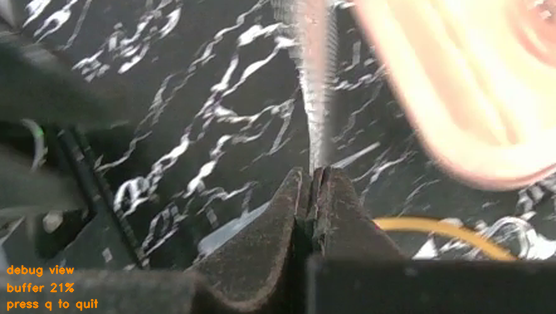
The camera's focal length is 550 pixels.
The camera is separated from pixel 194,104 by 17.9 inches.
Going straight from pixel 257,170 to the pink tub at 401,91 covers 8.6 inches.
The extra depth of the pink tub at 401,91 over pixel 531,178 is 1.1 inches.
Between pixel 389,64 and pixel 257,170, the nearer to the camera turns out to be pixel 389,64.
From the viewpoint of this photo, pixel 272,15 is 16.7 inches away.
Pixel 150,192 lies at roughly 18.4 inches from the camera.
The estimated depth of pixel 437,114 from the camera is 7.7 inches.
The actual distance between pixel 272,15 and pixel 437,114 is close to 10.1 inches.
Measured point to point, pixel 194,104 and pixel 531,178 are 12.6 inches apart.
